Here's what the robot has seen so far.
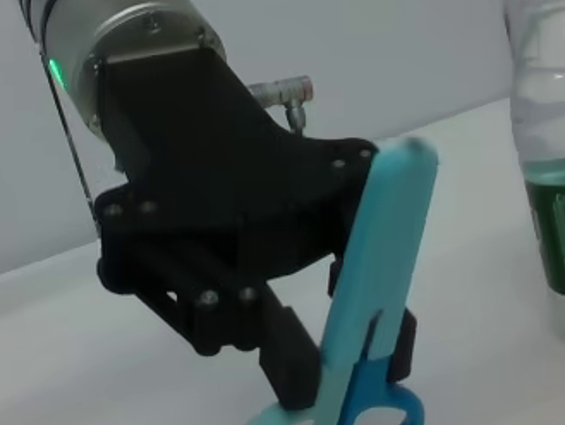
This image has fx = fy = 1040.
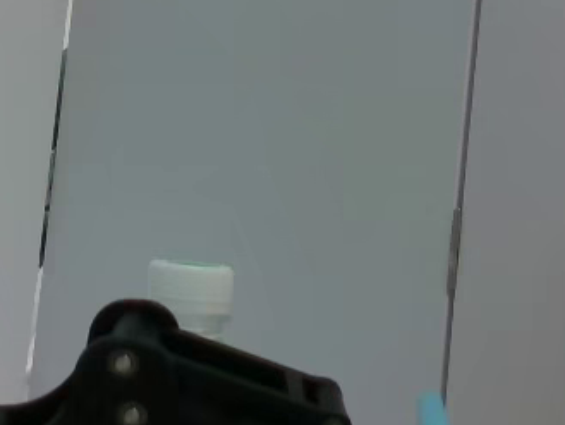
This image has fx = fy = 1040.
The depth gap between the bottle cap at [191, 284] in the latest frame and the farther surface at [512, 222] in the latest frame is 17.7 cm.
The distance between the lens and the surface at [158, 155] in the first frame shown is 29.9 cm.
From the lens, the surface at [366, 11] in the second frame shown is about 62.9 cm away.
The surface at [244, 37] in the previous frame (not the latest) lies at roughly 86.5 cm from the camera.
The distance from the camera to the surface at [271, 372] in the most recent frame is 20.9 cm.
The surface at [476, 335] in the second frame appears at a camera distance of 56.4 cm.
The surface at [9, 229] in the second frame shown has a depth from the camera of 83.0 cm.
